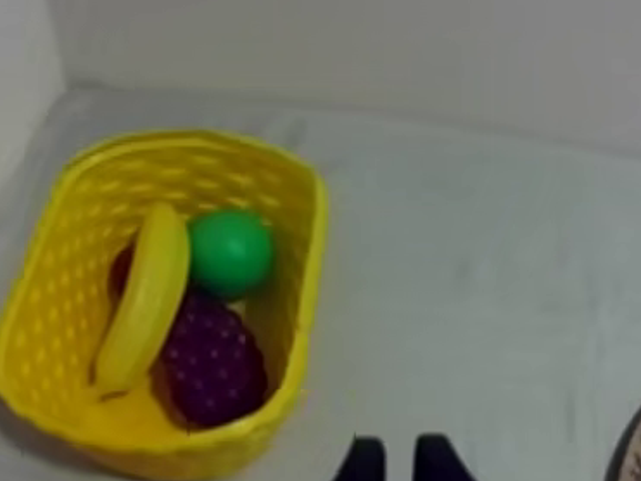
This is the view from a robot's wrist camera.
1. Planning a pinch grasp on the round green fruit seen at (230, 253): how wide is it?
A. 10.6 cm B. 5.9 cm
B. 5.9 cm
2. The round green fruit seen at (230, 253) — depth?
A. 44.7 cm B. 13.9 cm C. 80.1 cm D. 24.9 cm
A. 44.7 cm
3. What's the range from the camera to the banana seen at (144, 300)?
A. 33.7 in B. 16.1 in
B. 16.1 in
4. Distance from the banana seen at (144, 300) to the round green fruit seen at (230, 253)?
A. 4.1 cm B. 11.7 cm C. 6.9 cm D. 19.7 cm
C. 6.9 cm
